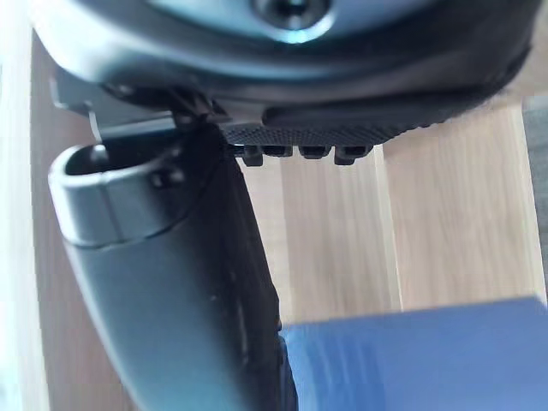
Q: How far is the spot at pixel (25, 15) from where the picture was taken in inches?
A: about 6.4 inches
Q: Would you say the spot at pixel (103, 196) sits under 3 inches away from the camera? Answer yes or no.
A: yes
Q: What is the true 3D distance from the spot at pixel (25, 15) to the spot at pixel (77, 140) in inches?
A: about 3.6 inches
Q: How do the spot at pixel (98, 352) and the spot at pixel (236, 324) compare, which is closer to the camera?
A: the spot at pixel (236, 324)
Q: How much is the distance from the spot at pixel (236, 324) to the spot at pixel (131, 98) in inches?
A: about 2.2 inches
Q: Estimate the distance between the camera and the spot at pixel (77, 140). In inches, please.
A: about 6.7 inches
Q: Hey, which is nearer the camera, the spot at pixel (76, 389) or the spot at pixel (131, 98)?
A: the spot at pixel (131, 98)
